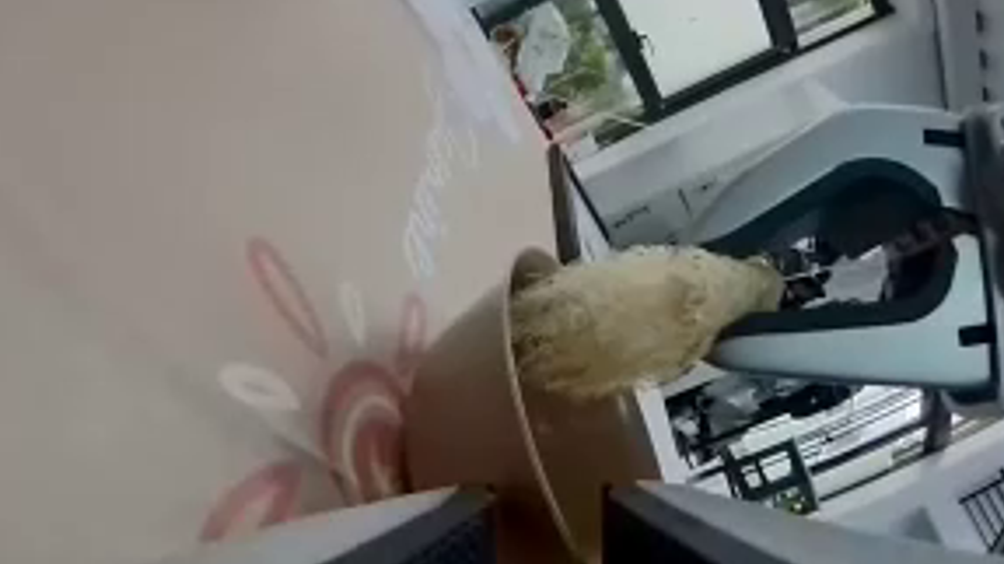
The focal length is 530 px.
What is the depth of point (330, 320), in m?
0.137
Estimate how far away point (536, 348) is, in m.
0.147
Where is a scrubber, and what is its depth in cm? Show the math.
Position in the image: (631, 320)
Edges: (633, 247), (659, 384)
Apparent size = sqrt((659 - 633)^2 + (384 - 247)^2) = 139 px
Real size: about 4.1 cm
Distance = focal length * real size / apparent size = 530 * 4.1 / 139 = 15.6 cm
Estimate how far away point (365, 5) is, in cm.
25.4
